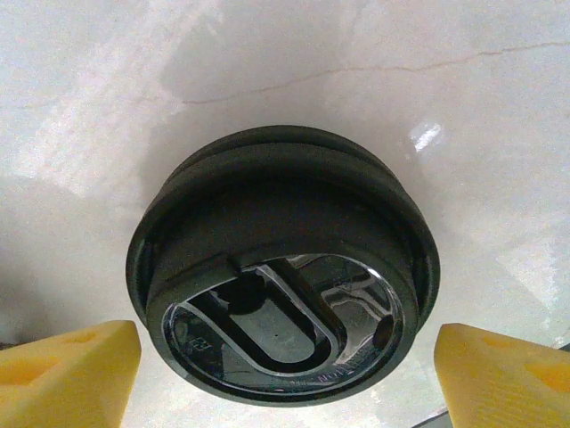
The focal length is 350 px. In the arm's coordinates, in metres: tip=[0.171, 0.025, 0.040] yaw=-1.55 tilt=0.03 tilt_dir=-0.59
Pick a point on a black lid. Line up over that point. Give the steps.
Black lid: at (283, 303)
Spot straight below the gripper: (288, 339)
Gap right in the image ≈ -0.002 m
Gap up in the image ≈ 0.016 m
Image right, in the arm's axes = (cos(yaw), sin(yaw)) = (cos(-1.55), sin(-1.55)) = (0.021, -1.000)
Image up, in the arm's axes = (-sin(yaw), cos(yaw)) = (1.000, 0.021)
Move = gap right · image right + gap up · image up = -0.002 · (0.021, -1.000) + 0.016 · (1.000, 0.021) = (0.016, 0.002) m
Goal = tip + move = (0.171, 0.025) + (0.016, 0.002) = (0.187, 0.027) m
Length of the move = √(0.016² + 0.002²) = 0.016 m
Lined up before moving (within 0.02 m)? 0.016 < 0.02, so yes
